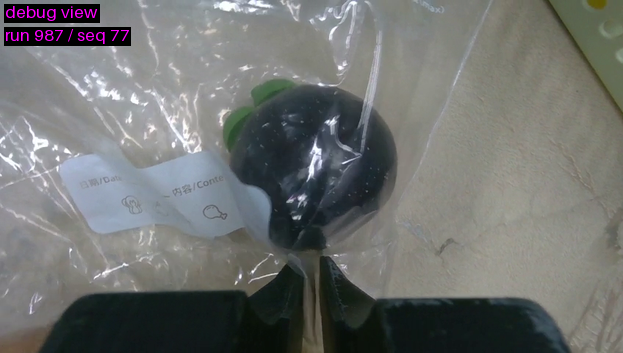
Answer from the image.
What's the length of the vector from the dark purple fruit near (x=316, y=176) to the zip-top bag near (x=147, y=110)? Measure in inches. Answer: approx. 3.9 in
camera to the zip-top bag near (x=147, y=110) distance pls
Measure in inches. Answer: approx. 5.9 in
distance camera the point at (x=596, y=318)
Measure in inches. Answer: approx. 7.6 in
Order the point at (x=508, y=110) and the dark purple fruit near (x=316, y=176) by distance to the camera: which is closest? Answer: the dark purple fruit near (x=316, y=176)
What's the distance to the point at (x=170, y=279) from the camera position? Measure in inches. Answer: approx. 6.7 in
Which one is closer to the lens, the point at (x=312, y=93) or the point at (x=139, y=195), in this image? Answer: the point at (x=312, y=93)
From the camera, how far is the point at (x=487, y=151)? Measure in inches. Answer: approx. 6.6 in
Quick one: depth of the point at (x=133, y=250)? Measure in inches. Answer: approx. 6.4 in
